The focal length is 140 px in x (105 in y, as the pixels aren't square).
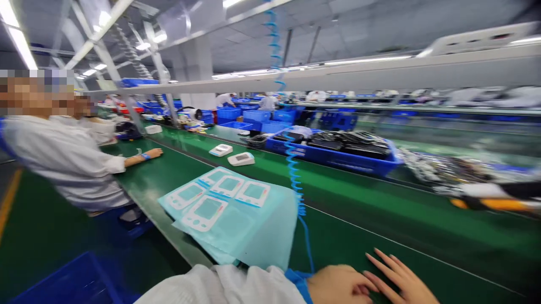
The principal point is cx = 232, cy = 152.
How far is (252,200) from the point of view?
1.374 feet

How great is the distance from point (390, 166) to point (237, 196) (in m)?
0.70

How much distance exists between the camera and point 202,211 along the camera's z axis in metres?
0.39

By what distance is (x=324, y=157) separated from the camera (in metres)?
0.69

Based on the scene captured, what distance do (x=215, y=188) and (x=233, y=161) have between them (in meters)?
0.28

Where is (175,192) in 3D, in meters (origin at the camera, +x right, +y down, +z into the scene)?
(-0.201, 0.188, 0.477)

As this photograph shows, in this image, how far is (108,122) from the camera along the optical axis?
2.813ft

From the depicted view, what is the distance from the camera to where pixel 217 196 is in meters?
0.44

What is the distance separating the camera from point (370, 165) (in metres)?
0.61

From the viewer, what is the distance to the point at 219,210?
0.39 m

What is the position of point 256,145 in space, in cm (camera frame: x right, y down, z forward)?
(16.1, -5.9, 91.4)

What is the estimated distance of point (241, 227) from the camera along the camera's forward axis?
1.114 ft

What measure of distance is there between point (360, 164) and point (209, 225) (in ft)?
2.40

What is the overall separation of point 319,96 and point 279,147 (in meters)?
4.38

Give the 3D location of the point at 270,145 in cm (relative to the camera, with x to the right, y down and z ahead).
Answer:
(23.7, -6.0, 86.1)

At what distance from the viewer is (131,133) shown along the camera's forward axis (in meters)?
1.14
